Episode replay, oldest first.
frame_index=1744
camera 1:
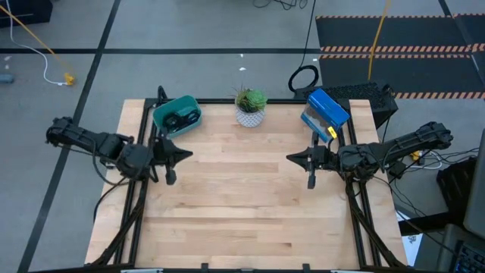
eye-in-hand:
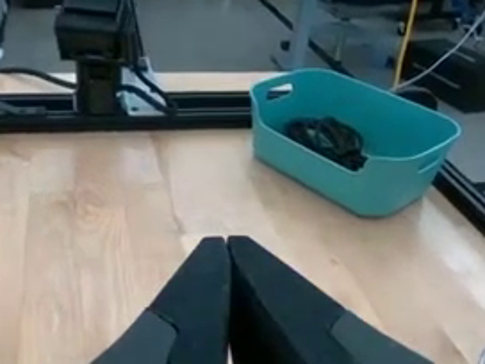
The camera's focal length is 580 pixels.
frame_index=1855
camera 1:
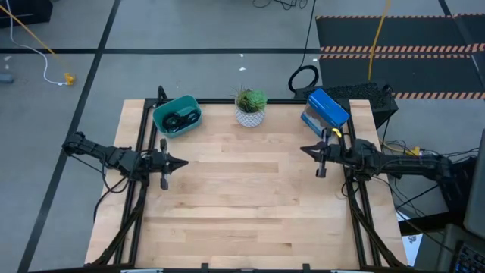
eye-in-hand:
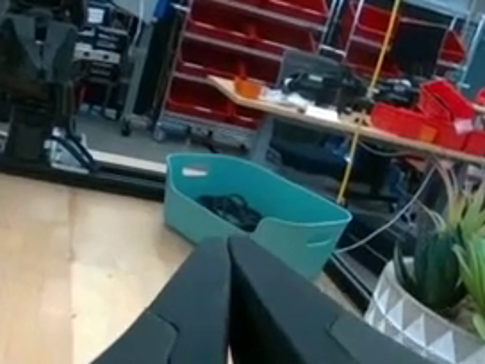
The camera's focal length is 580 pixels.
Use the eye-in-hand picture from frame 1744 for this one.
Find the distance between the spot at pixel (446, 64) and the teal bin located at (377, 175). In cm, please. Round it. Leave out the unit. 274
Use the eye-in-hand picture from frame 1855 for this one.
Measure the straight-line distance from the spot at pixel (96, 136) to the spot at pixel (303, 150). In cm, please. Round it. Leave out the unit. 147
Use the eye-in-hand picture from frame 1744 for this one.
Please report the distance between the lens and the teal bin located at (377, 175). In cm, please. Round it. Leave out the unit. 56
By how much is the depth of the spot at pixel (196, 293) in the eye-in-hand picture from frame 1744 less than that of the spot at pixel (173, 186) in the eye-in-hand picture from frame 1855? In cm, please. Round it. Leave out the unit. 59
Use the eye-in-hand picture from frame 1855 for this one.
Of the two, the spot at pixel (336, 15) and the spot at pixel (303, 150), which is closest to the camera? spot at pixel (303, 150)
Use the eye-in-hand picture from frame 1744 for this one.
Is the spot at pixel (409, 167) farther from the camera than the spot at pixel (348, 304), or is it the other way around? spot at pixel (409, 167)
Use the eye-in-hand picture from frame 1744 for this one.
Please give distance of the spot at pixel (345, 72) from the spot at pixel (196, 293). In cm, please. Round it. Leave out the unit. 322
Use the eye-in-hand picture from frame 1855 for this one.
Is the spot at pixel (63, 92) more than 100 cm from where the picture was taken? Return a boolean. False
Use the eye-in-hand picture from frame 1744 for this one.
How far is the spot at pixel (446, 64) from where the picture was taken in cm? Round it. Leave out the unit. 307
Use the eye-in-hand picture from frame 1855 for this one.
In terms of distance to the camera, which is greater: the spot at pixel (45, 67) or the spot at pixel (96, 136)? spot at pixel (96, 136)
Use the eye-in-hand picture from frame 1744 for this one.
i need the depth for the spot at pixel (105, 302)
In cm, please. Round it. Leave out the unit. 44
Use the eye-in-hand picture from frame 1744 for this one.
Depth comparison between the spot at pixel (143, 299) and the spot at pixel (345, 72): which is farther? spot at pixel (345, 72)
